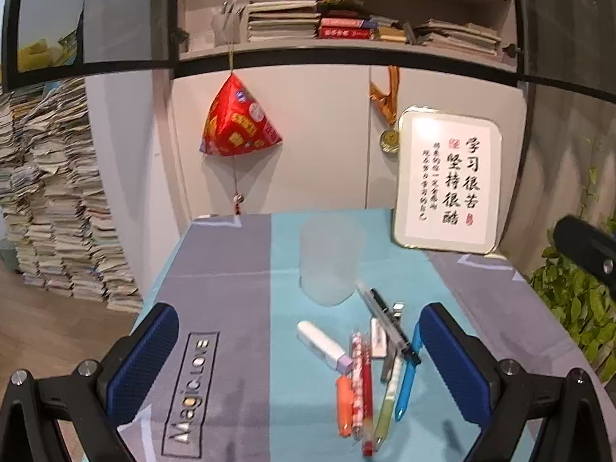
[request] With two side-by-side cameras at this spot, which would have the smaller pixel offset between views: the blue pen at <408, 375> or the framed calligraphy sign at <448, 178>?
[reply] the framed calligraphy sign
[request] If the empty frosted cup at <331, 262> is struck on the side facing toward the red pyramid ornament at <238, 119>, which way does it get knocked from the camera's view, left or right?
[reply] right
[request] Which arrow key, left or right, moves a cursor on this image from the framed calligraphy sign at <448, 178> toward the orange marker at <344, 404>?
[reply] left
[request] Should a gripper that must stay clear of the red pyramid ornament at <238, 119> avoid moving left from the blue pen at <408, 375>, as seen by the camera?
[reply] yes
[request] If the camera were focused on the red pyramid ornament at <238, 119>, would switching to the orange marker at <344, 404> mean focusing farther away?
[reply] no
[request] Within the frame, could more equal-width items be lined up side by side to the left of the framed calligraphy sign at <448, 178> than to its right?
[reply] yes
